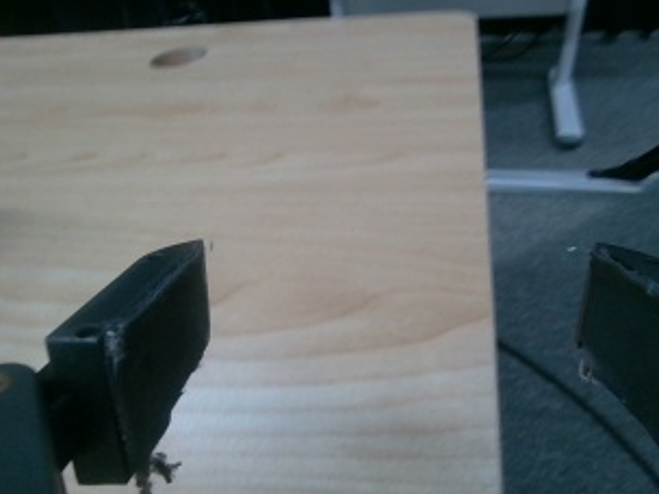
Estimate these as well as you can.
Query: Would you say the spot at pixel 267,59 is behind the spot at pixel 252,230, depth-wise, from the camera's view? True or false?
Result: True
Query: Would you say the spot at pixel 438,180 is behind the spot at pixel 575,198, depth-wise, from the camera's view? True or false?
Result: False
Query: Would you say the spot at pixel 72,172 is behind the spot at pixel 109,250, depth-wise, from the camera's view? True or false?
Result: True
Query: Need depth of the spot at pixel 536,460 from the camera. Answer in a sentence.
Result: I'd say 70.0 cm.
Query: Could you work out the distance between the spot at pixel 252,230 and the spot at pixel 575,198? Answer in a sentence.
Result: The distance is about 110.4 cm.
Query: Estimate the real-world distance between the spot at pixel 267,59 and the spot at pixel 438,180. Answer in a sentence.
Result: My estimate is 21.1 cm.
